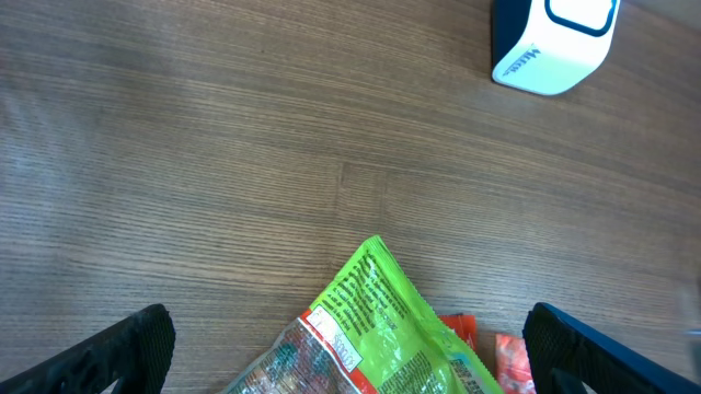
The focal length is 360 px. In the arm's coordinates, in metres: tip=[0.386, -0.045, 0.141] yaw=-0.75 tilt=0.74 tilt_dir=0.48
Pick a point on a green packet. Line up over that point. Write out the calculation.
Green packet: at (368, 344)
Going straight down, the gripper lands at: (281, 298)
Offset right in the image ≈ 0.054 m
Offset up in the image ≈ -0.027 m
Image right, in the arm's axes = (cos(yaw), sin(yaw)) = (cos(-0.75), sin(-0.75)) = (0.732, -0.682)
Image up, in the arm's axes = (-sin(yaw), cos(yaw)) = (0.682, 0.732)
Move = offset right × image right + offset up × image up = 0.054 × (0.732, -0.682) + (-0.027) × (0.682, 0.732) = (0.021, -0.057) m
Target = tip + move = (0.386, -0.045) + (0.021, -0.057) = (0.407, -0.102) m
Length of the move = √(0.021² + (-0.057)²) = 0.061 m
Lined up before the move (within 0.02 m)? 0.061 ≥ 0.02, so no
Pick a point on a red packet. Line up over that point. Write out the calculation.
Red packet: at (512, 367)
Going straight down, the gripper lands at: (281, 298)
Offset right in the image ≈ 0.166 m
Offset up in the image ≈ -0.048 m
Image right, in the arm's axes = (cos(yaw), sin(yaw)) = (cos(-0.75), sin(-0.75)) = (0.732, -0.682)
Image up, in the arm's axes = (-sin(yaw), cos(yaw)) = (0.682, 0.732)
Move = offset right × image right + offset up × image up = 0.166 × (0.732, -0.682) + (-0.048) × (0.682, 0.732) = (0.089, -0.148) m
Target = tip + move = (0.386, -0.045) + (0.089, -0.148) = (0.475, -0.193) m
Length of the move = √(0.089² + (-0.148)²) = 0.173 m
Lined up before the move (within 0.02 m)? 0.173 ≥ 0.02, so no
